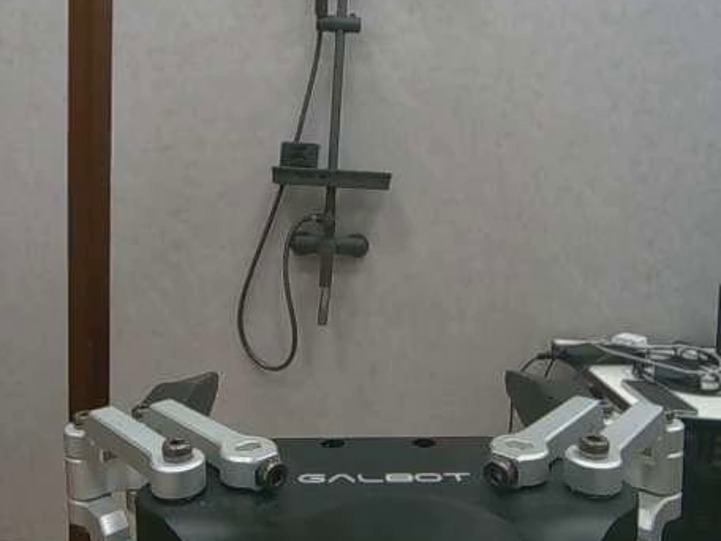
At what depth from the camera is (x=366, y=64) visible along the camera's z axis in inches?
60.35

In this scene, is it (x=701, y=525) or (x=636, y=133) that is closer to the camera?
(x=701, y=525)

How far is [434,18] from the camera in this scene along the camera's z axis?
1.52 metres

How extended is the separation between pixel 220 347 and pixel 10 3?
102.7cm

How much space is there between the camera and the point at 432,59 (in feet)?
5.03

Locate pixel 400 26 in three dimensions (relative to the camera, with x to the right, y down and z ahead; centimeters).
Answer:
(9.9, -60.5, 152.0)

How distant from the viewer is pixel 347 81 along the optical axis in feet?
5.05

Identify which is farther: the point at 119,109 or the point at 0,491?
the point at 0,491

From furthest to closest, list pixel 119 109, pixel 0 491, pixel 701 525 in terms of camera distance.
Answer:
pixel 0 491, pixel 119 109, pixel 701 525

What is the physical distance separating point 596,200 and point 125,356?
1282mm

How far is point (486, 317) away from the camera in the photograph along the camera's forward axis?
1.63m

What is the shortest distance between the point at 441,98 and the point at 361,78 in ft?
0.68

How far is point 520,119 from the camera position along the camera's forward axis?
1557 mm

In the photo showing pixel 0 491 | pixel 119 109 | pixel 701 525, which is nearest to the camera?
pixel 701 525

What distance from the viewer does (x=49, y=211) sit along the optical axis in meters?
1.57

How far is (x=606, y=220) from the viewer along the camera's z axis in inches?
62.83

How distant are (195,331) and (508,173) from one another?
901 millimetres

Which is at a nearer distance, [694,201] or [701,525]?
[701,525]

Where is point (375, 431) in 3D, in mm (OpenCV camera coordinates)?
(37, 422, 1670)

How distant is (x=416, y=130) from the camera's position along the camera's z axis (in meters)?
1.56

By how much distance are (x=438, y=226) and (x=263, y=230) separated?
448mm

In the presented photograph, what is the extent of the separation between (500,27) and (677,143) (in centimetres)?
52.8

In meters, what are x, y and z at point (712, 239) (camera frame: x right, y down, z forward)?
(0.886, -0.079, 1.607)
